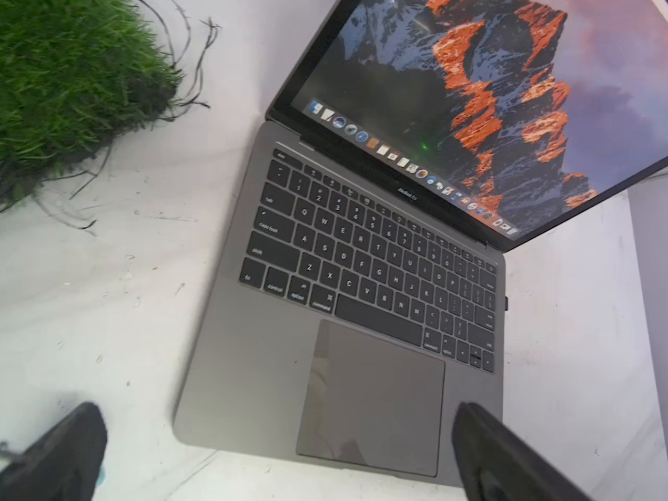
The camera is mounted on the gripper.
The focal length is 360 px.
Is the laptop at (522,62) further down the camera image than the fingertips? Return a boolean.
false
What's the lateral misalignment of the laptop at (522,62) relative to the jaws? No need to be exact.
16 centimeters right
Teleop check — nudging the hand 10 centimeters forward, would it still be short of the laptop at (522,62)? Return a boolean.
true
